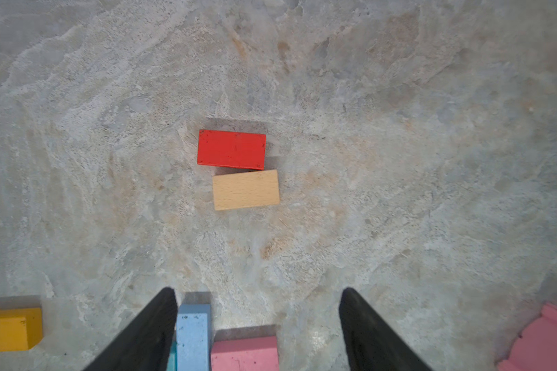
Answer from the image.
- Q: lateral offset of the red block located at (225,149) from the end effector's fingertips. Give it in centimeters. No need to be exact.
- 3 centimeters to the left
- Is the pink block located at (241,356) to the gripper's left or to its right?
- left
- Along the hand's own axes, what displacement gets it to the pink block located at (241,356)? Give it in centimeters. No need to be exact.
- 2 centimeters to the left; 14 centimeters down; 5 centimeters forward
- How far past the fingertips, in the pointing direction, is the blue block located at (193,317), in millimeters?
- 66 millimeters
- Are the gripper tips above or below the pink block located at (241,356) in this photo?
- above
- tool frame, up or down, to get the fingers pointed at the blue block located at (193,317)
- down
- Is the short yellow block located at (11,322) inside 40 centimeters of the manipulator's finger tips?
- yes
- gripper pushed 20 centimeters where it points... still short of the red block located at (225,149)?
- no
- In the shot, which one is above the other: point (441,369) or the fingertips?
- the fingertips
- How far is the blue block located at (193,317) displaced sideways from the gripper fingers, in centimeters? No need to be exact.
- 6 centimeters to the left
